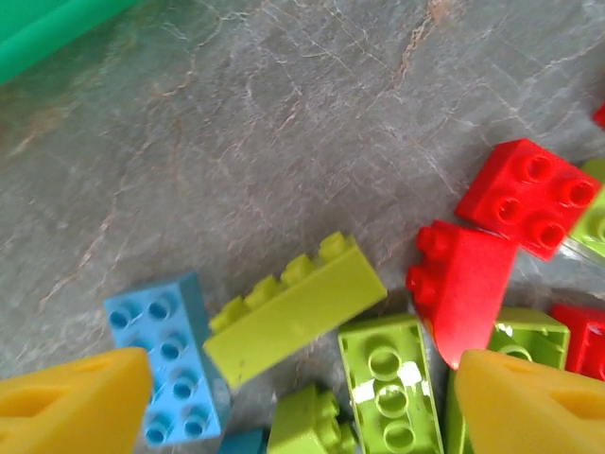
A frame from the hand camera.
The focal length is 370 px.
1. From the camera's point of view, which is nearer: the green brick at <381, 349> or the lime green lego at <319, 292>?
The lime green lego.
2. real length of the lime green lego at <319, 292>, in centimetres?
Roughly 6.3 centimetres.
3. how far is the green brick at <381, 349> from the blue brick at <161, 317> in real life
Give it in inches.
Roughly 3.4 inches.
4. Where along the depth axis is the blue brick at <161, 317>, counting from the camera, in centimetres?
Roughly 14.0 centimetres.
